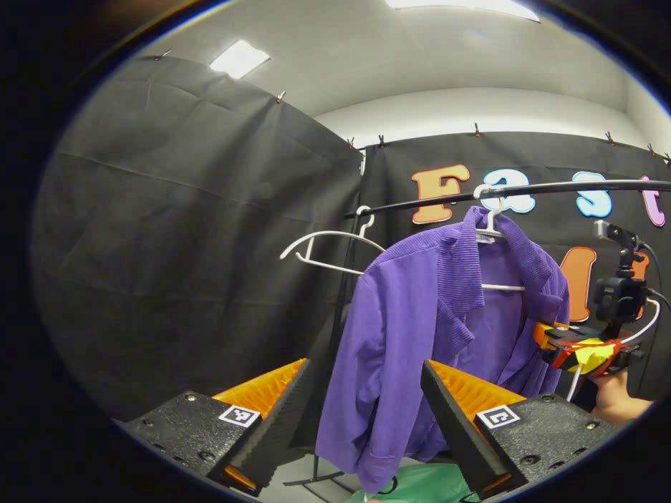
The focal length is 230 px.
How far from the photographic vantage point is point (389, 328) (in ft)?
0.913

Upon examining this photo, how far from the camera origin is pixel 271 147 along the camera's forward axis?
828 mm

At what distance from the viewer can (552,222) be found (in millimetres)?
554

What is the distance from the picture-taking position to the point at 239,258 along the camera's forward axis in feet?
2.359

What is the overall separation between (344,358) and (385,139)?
1363mm

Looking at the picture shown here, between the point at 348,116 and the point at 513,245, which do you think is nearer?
the point at 513,245

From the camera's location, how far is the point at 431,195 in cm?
94.1

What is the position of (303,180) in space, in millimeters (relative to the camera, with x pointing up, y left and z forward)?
(348, 148, 951)

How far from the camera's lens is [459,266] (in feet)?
0.880

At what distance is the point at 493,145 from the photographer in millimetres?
753

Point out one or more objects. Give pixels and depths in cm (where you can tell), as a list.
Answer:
- purple shirt [444, 329]: 26.8 cm
- white hanger [490, 225]

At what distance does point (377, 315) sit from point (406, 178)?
96.8cm

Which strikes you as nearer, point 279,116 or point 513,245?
point 513,245

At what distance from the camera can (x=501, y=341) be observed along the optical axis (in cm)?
26.1

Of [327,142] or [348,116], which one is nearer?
[327,142]

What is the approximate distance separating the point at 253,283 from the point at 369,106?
101.58 inches

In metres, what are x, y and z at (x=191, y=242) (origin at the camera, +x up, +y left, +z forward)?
(0.033, 0.442, 0.599)

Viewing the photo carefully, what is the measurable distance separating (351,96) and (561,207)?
7.903ft
